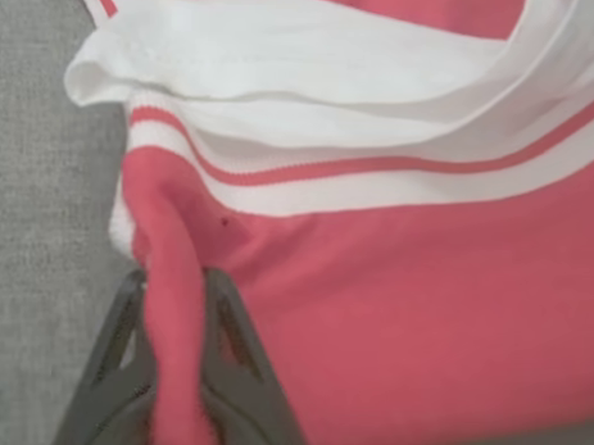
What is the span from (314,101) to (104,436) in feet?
0.335

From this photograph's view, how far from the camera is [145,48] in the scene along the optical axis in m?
0.145

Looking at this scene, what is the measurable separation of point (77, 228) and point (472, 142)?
0.095 meters

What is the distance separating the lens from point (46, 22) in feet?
0.523

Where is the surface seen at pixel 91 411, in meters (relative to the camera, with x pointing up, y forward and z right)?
(-0.022, 0.071, -0.024)

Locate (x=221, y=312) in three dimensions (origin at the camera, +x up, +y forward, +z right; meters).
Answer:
(-0.013, 0.091, -0.011)

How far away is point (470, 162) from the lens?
161 millimetres

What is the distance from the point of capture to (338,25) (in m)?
0.167

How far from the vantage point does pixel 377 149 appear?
14.9cm

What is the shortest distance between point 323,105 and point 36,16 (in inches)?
3.17

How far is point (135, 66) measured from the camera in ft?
0.453

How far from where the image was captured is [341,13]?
0.555 ft

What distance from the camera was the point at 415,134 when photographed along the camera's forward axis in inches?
6.06

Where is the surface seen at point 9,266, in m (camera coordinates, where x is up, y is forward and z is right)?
(-0.009, 0.122, -0.059)

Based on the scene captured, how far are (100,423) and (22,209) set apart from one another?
75 mm

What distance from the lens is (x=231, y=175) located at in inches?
5.38

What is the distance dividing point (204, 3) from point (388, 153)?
60 millimetres

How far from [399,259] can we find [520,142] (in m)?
0.048

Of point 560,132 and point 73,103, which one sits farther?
point 560,132
